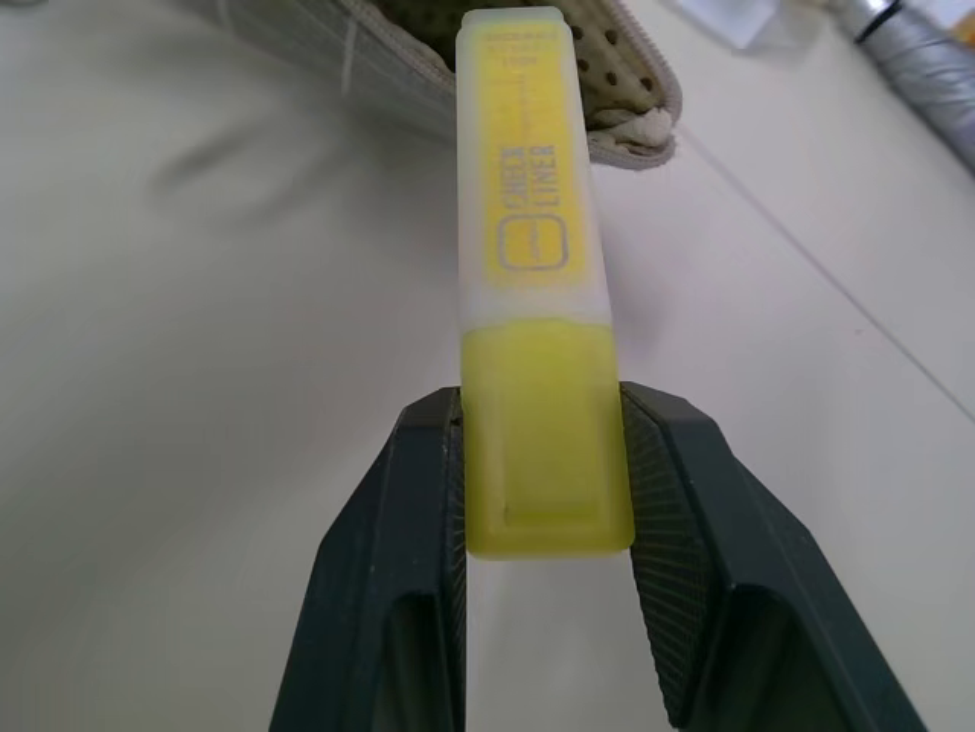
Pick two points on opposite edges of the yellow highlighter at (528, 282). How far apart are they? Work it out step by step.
Physical span: about 2.4 cm
Endpoints: (460, 286), (605, 279)
Span in the image = sqrt((605 - 460)^2 + (286 - 279)^2) = 145 px
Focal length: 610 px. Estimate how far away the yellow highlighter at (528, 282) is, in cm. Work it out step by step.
Depth = focal length * physical span / span in the image = 610 * 2.4 / 145 = 10.1 cm
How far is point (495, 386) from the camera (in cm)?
9.0
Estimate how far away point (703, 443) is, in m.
0.071
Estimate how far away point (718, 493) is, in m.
0.065
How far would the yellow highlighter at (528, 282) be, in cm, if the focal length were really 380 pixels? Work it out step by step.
Depth = focal length * physical span / span in the image = 380 * 2.4 / 145 = 6.3 cm
